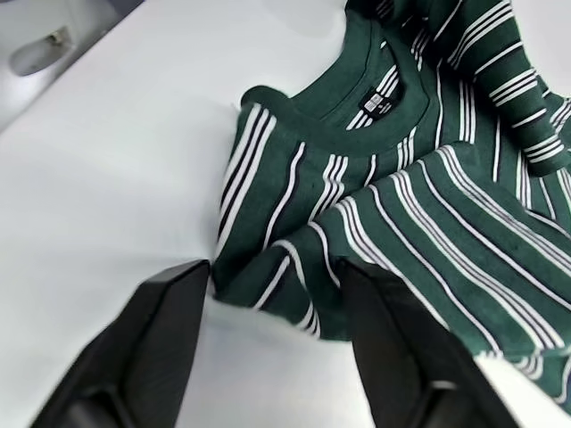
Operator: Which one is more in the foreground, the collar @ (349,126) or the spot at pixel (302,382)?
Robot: spot at pixel (302,382)
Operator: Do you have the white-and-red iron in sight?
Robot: Nope
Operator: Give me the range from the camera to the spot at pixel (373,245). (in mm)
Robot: 119
